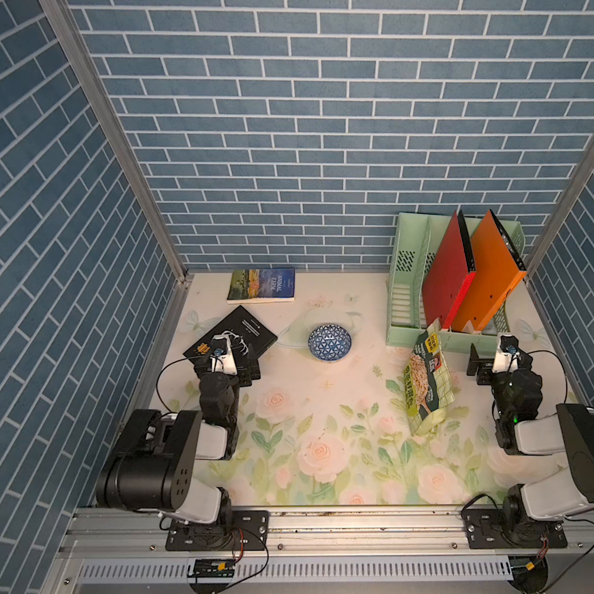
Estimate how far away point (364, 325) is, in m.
1.101
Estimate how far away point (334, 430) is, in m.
0.890
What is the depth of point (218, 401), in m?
0.680
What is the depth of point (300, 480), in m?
0.817
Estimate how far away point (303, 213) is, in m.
1.092
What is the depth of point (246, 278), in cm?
119.9
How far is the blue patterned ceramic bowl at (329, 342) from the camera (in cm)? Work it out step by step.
Real span ~ 10.9 cm
Opposite edges: (329, 323), (329, 362)
Span in pixels = 362 - 323 = 39 px
Focal length ~ 360 px
Depth = focal length * real span / span in pixels = 360 * 10.9 / 39 = 100.6 cm
